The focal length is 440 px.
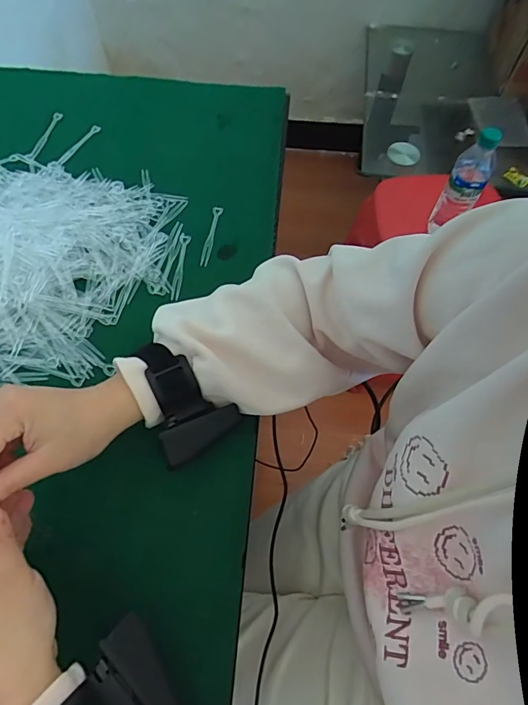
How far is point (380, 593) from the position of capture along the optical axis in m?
0.325

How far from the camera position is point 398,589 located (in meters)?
0.316

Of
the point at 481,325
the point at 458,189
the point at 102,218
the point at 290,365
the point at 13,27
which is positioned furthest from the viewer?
the point at 13,27

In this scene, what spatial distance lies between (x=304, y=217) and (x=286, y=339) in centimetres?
125.8

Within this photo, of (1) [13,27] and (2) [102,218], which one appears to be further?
(1) [13,27]

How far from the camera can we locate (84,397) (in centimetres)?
32.6

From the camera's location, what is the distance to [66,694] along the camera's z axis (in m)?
0.258

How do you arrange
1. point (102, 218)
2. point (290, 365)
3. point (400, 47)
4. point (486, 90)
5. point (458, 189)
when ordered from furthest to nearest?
point (400, 47)
point (486, 90)
point (458, 189)
point (102, 218)
point (290, 365)

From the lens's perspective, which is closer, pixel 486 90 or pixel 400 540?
pixel 400 540

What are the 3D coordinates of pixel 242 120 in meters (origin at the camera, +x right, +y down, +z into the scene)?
(-0.029, -0.313, 0.589)

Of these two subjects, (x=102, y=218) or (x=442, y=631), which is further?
(x=102, y=218)

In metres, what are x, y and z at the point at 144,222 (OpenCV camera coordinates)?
(-0.136, -0.148, 0.495)

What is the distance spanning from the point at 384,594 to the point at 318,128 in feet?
5.295

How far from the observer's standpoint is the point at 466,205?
2.626ft

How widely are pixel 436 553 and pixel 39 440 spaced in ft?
0.944

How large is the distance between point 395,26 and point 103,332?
155.8cm

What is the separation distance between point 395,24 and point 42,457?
5.568 feet

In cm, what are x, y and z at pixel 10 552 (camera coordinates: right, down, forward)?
(-17.2, 13.6, 29.6)

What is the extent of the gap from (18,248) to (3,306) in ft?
0.210

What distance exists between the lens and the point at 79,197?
50.0cm

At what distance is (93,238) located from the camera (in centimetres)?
46.9

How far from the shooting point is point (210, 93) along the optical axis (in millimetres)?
598

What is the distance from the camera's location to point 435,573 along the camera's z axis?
0.996 ft
